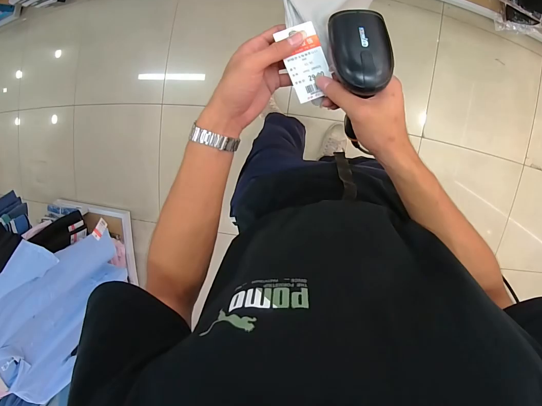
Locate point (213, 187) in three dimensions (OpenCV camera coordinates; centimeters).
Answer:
(-7.1, -1.9, 38.2)

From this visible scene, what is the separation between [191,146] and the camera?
0.357m

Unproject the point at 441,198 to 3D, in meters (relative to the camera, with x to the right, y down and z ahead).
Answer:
(0.197, -0.007, 0.329)

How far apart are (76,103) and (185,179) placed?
1.427 metres

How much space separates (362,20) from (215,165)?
0.237m

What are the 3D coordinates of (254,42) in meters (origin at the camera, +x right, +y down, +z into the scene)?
(-0.026, -0.187, 0.333)

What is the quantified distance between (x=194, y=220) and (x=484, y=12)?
4.508 ft

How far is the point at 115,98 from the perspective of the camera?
131.9 cm

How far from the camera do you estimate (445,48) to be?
106.7 centimetres

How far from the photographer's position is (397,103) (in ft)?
1.014

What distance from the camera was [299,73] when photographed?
1.110 ft

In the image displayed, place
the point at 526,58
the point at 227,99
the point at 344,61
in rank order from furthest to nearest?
the point at 526,58 → the point at 227,99 → the point at 344,61

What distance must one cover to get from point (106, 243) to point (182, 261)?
0.965 m

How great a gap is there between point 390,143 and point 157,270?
310 millimetres

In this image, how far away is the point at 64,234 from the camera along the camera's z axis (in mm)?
999

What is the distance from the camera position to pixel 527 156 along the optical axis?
111.8 centimetres

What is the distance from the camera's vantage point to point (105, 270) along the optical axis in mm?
1180

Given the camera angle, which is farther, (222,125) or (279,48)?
(222,125)

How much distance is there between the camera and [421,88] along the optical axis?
1.151 meters

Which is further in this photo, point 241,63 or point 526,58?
point 526,58

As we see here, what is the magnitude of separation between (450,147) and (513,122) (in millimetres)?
362

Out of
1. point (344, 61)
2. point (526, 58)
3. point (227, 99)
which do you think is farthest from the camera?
point (526, 58)
